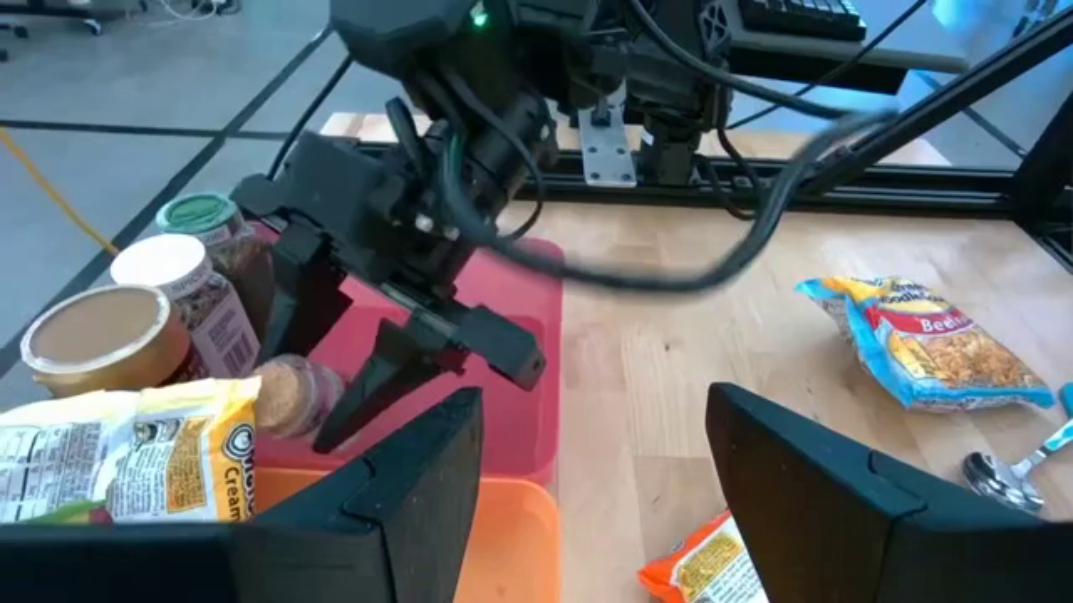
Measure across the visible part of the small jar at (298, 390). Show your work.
True size ≈ 3.9 cm
Opposite edges: (297, 355), (300, 435)
Apparent size = √((300 - 297)² + (435 - 355)²) = 80 px
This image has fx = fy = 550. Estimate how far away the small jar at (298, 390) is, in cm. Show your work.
Distance = focal length × true size / apparent size = 550 × 3.9 / 80 = 26.8 cm
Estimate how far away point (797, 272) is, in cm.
47.4
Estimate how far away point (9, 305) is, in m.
1.59
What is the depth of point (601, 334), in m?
0.41
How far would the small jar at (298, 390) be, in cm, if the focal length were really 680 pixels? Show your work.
Distance = focal length × true size / apparent size = 680 × 3.9 / 80 = 33.1 cm
